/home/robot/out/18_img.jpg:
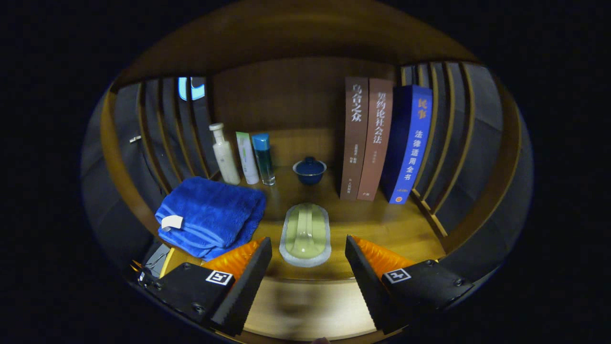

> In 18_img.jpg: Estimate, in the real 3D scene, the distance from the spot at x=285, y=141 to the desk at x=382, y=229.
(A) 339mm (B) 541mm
A
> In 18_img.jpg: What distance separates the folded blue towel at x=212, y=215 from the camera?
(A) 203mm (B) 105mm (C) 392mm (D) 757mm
A
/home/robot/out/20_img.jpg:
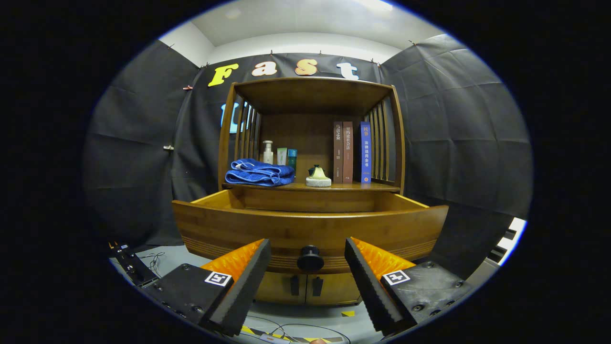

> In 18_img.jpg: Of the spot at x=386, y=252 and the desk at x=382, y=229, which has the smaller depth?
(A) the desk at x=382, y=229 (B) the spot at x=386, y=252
B
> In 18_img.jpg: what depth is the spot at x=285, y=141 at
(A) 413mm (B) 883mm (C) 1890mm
A
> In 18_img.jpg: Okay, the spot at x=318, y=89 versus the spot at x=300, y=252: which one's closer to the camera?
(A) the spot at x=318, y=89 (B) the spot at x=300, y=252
B
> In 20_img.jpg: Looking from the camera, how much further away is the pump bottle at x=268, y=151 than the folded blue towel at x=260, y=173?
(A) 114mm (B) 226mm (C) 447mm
B
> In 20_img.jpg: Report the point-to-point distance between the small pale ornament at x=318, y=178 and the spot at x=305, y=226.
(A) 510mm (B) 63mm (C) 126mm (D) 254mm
D
